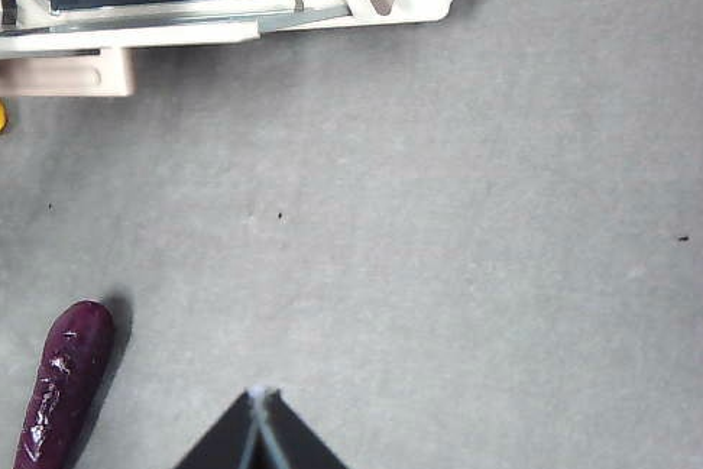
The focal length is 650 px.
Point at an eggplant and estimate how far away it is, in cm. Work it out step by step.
Location: (81, 336)
Edges: (28, 404), (85, 423)
Size in the image = sqrt((85 - 28)**2 + (423 - 404)**2) = 60 px
Real size ~ 4.2 cm
Depth = focal length * real size / size in the image = 650 * 4.2 / 60 = 45.5 cm
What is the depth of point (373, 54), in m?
0.475
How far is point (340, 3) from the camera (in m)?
0.435
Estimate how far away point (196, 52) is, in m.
0.540
